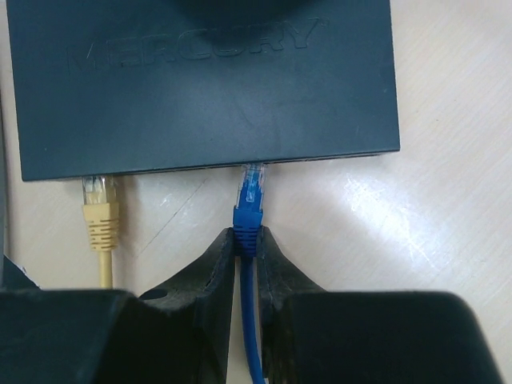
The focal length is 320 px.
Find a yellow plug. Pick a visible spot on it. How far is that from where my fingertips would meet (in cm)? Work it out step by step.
Where the fingertips would meet: at (246, 235), depth ≈ 14.9 cm
Yellow plug: at (100, 199), depth ≈ 13.8 cm
Ahead = object depth - fingertip depth = 13.8 - 14.9 = -1.1 cm
Right of the fingertips ≈ -6.4 cm
Down from the fingertips ≈ -1.7 cm
Distance = √(ahead² + right² + down²) = √((-1.1)² + (-6.4)² + (-1.7)²) = 6.7 cm
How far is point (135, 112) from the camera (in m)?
0.128
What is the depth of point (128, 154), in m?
0.130
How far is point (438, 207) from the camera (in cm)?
14.5
